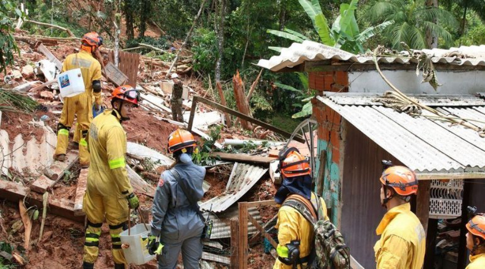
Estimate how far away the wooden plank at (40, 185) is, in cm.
683.0
